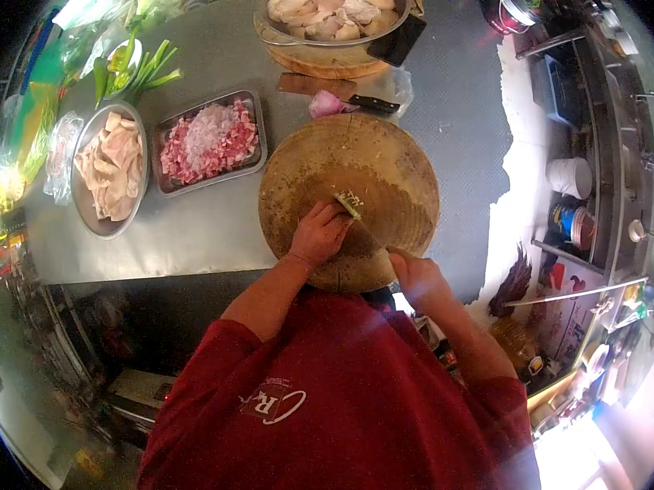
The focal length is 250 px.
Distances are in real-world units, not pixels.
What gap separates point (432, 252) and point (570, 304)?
1.180 meters

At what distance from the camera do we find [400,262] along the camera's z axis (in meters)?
0.402

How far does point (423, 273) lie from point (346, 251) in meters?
0.170

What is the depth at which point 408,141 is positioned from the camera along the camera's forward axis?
44.5 centimetres

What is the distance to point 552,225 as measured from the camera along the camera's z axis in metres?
1.239

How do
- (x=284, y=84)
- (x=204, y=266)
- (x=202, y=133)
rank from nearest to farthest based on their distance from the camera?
(x=202, y=133)
(x=284, y=84)
(x=204, y=266)

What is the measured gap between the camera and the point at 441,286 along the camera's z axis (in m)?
0.385

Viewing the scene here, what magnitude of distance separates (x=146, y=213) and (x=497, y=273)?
1.895m

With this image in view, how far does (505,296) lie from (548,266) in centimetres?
42.4

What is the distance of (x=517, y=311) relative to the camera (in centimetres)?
143.7

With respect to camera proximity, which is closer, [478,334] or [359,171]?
[478,334]

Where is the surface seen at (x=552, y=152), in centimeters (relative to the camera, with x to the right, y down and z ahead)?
(148.1, -63.6, 105.9)

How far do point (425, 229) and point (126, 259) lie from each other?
0.829 metres

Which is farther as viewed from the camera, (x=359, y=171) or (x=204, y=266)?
(x=204, y=266)

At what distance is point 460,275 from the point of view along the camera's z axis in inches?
55.15

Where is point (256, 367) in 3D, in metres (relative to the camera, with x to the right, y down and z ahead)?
(-0.092, 0.156, 0.285)

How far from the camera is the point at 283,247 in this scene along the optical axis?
50.6 centimetres

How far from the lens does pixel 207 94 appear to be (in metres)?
0.463

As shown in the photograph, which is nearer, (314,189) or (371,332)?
(371,332)

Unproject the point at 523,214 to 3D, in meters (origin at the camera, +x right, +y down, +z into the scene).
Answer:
(1.317, -0.217, 1.294)

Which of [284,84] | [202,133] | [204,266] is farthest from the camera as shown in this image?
[204,266]

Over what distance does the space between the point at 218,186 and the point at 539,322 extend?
2070mm

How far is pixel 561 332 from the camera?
1.090 metres
